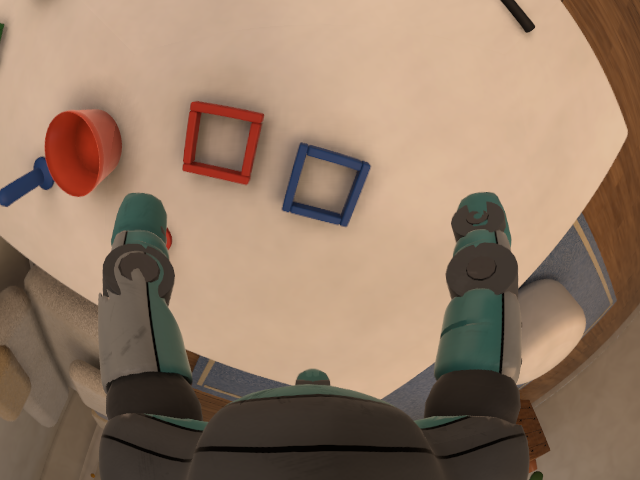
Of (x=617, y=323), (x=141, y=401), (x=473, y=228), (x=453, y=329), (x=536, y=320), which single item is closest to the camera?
(x=141, y=401)

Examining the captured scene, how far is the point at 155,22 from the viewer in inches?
7.07

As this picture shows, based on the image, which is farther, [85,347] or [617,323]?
[617,323]

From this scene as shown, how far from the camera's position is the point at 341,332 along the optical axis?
414 mm

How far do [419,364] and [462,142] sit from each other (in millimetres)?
421

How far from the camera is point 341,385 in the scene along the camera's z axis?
511 mm

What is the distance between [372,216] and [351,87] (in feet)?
0.470

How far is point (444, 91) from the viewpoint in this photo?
0.232 meters

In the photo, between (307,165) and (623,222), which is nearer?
(307,165)

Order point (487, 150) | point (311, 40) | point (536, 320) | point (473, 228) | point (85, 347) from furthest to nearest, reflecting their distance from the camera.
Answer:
point (536, 320), point (85, 347), point (487, 150), point (311, 40), point (473, 228)

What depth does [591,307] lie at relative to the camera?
1656 millimetres

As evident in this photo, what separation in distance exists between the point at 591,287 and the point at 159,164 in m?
2.822

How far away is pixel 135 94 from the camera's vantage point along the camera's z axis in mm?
218

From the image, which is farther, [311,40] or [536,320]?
[536,320]

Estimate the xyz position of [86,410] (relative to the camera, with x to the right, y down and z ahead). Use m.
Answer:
(-3.073, 2.244, 2.167)

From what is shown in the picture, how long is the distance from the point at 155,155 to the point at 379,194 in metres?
0.254

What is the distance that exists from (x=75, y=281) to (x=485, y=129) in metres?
0.667

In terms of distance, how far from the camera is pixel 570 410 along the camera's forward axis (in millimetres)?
2330

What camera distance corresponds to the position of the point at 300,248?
328 millimetres

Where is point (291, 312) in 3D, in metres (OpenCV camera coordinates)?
(-0.041, 0.105, 0.386)

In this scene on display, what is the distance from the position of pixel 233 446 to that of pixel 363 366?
0.505 meters

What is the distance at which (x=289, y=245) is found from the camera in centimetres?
32.5

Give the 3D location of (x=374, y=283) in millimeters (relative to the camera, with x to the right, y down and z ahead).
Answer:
(73, 58, 361)
